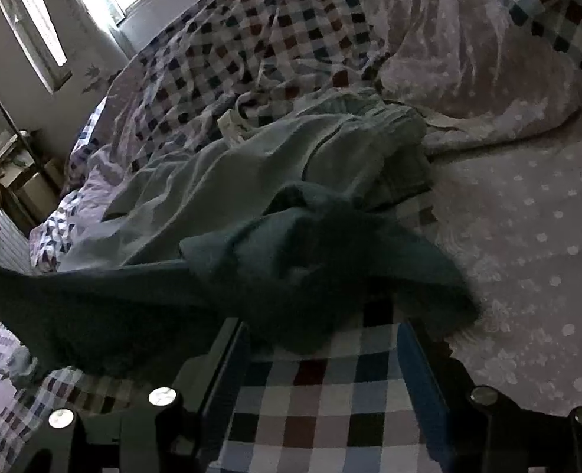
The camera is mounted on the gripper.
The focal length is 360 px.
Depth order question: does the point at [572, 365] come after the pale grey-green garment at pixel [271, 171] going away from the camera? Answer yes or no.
no
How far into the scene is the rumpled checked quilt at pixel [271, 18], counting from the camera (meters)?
0.635
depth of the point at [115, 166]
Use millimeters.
799
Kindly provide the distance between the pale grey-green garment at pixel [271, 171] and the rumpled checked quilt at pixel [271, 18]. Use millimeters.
420
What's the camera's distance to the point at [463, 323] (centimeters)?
23.0
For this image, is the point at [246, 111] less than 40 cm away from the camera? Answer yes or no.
no
